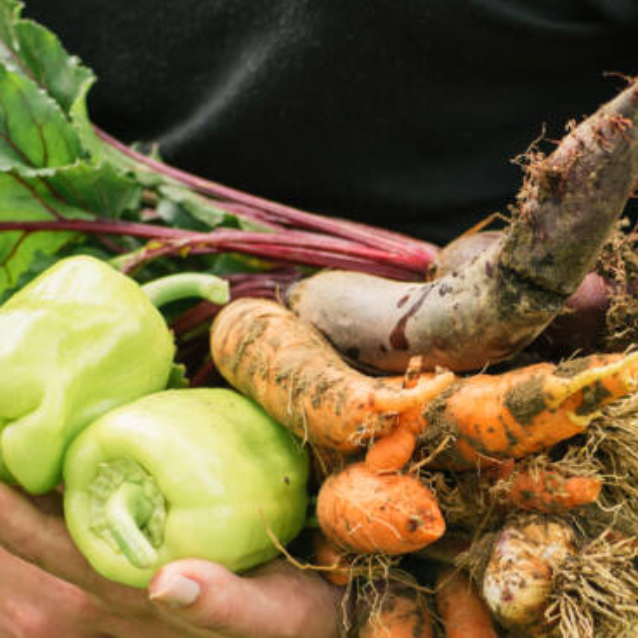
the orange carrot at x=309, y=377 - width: 3.0 centimetres
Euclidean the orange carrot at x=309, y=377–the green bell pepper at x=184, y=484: 5.1 centimetres
